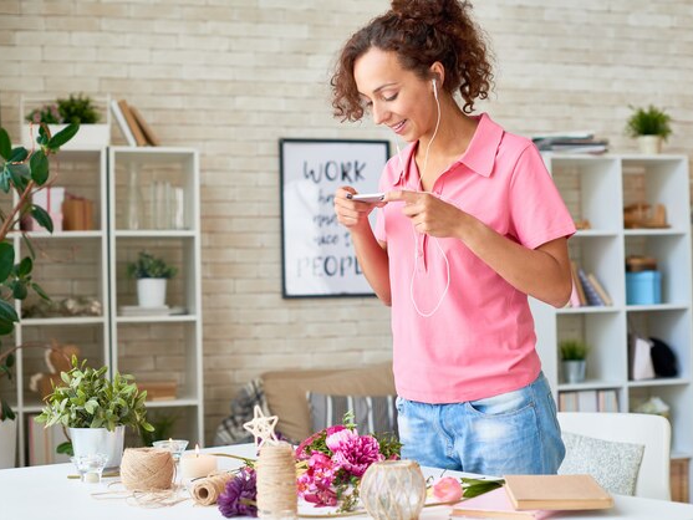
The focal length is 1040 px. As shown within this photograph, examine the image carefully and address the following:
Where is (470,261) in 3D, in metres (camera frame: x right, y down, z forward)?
(0.23, 0.00, 1.92)

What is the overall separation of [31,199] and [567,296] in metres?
2.57

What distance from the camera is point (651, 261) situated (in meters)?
5.06

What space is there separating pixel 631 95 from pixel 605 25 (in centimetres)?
38

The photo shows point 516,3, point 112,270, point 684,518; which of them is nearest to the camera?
point 684,518

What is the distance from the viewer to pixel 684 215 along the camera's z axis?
5.03 m

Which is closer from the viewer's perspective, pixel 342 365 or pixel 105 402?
pixel 105 402

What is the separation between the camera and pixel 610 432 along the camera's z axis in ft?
9.37

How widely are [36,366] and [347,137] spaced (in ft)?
5.75

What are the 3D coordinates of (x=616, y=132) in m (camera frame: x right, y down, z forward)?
(1.38, -0.65, 5.29)

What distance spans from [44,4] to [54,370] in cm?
161

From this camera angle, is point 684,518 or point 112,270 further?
point 112,270

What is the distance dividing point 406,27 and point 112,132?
293cm

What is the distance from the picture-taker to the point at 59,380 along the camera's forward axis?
421 centimetres

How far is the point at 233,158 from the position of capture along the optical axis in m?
4.78

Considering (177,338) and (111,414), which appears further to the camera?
(177,338)

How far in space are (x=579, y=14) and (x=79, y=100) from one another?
254 cm

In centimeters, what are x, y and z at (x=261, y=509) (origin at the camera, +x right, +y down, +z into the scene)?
(-13, 37, 155)

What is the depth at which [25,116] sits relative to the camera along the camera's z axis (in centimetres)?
445

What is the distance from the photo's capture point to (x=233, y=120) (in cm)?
478

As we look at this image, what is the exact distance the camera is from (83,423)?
203 cm

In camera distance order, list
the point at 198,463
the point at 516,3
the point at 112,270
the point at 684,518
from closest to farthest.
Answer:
1. the point at 684,518
2. the point at 198,463
3. the point at 112,270
4. the point at 516,3

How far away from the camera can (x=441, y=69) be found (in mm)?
2002
